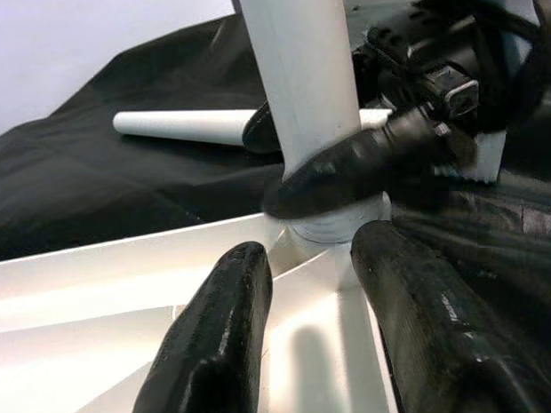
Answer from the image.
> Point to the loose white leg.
<194, 127>
